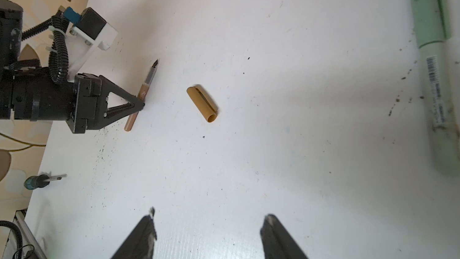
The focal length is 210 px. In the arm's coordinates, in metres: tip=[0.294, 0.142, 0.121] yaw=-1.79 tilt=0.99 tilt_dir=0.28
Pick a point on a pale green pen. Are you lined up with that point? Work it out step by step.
Pale green pen: at (443, 121)
Where the gripper would land if lowered straight down: (282, 210)
Error right in the picture ~ 0.110 m
Error up in the picture ~ 0.051 m
Picture right, in the arm's axes = (cos(yaw), sin(yaw)) = (cos(-1.79), sin(-1.79)) = (-0.217, -0.976)
Picture up, in the arm's axes = (-sin(yaw), cos(yaw)) = (0.976, -0.217)
Move = error right * picture right + error up * picture up = 0.110 * (-0.217, -0.976) + 0.051 * (0.976, -0.217) = (0.026, -0.118) m
Target = tip + move = (0.294, 0.142) + (0.026, -0.118) = (0.320, 0.024) m
Length of the move = sqrt(0.026**2 + (-0.118)**2) = 0.121 m
Lined up (within 0.02 m)? 0.121 >= 0.02, so no
